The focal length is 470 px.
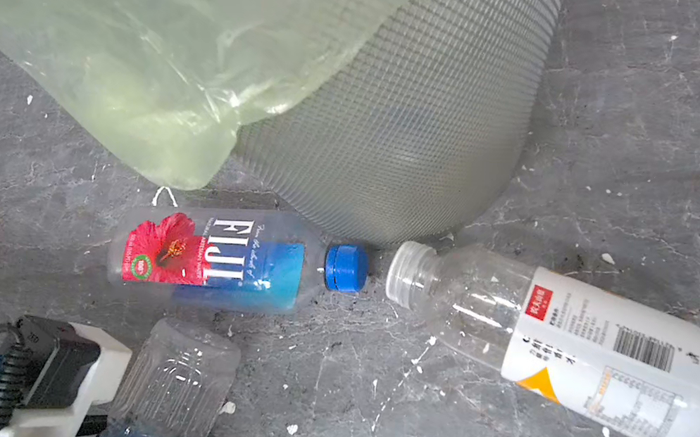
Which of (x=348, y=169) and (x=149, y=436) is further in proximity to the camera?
(x=149, y=436)

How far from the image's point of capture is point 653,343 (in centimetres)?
22.7

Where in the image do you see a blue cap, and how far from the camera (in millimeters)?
(346, 269), 312 millimeters

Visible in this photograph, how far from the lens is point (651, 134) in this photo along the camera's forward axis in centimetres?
32.7

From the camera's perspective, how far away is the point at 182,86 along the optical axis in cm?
14.0

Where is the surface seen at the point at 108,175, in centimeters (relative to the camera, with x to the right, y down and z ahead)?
(-21.4, -3.6, 45.3)

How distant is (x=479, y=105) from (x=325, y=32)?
0.330ft

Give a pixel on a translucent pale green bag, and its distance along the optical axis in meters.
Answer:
(153,23), 0.119 meters

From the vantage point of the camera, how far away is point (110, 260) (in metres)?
0.42

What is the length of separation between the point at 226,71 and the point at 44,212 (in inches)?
15.98

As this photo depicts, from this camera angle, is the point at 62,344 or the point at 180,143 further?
the point at 62,344

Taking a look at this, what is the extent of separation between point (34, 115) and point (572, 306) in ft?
1.70

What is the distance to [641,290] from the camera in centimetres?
29.6

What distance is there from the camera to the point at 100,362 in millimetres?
246

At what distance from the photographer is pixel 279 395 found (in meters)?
0.34

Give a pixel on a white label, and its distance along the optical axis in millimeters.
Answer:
(571, 343), 239 millimeters

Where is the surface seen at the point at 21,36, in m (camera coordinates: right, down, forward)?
(-0.084, -0.044, 0.133)

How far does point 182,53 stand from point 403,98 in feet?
0.25

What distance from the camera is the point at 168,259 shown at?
1.072 feet
